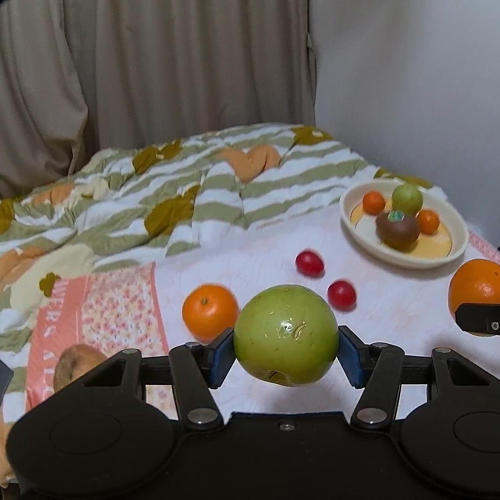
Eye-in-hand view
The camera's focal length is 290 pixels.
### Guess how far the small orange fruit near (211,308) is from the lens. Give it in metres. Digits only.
0.266

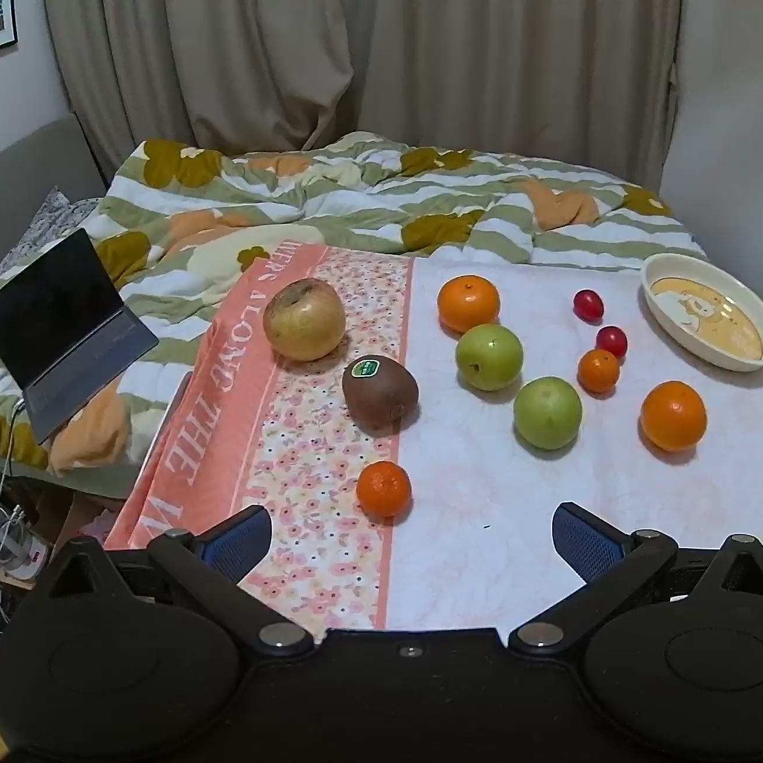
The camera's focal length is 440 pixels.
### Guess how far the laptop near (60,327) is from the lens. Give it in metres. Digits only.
0.670

